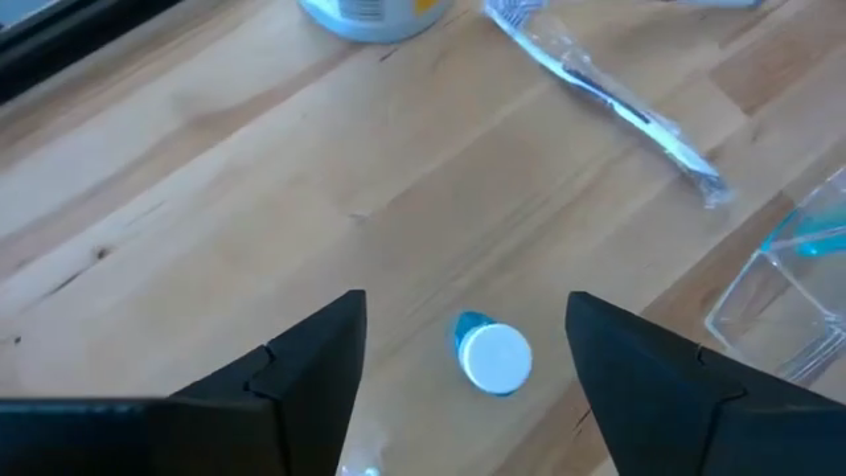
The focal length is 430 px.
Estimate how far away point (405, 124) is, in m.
0.258
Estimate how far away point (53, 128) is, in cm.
24.9
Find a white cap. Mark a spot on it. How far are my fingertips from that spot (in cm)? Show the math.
Where the fingertips would meet: at (465, 316), depth ≈ 11.0 cm
White cap: at (496, 357), depth ≈ 14.2 cm
Ahead = object depth - fingertip depth = 14.2 - 11.0 = 3.2 cm
Right of the fingertips ≈ 1.3 cm
Down from the fingertips ≈ 1.9 cm
Distance = √(ahead² + right² + down²) = √(3.2² + 1.3² + 1.9²) = 3.9 cm
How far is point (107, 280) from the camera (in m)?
0.231
